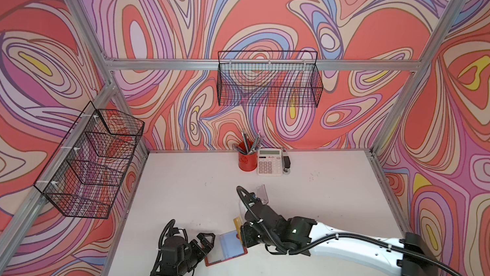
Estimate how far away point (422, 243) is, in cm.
45.5
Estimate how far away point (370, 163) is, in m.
1.22
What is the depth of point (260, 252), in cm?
89.9
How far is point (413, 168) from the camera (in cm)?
98.9
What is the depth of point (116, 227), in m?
1.01
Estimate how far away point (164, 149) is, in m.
1.28
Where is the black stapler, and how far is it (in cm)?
(286, 162), 112.9 cm
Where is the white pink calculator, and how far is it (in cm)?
(269, 161), 117.6 cm
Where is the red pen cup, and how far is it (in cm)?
(246, 162), 111.0 cm
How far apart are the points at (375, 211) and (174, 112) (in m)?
0.99
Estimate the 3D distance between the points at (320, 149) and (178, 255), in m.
0.91
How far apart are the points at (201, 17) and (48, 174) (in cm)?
68.6
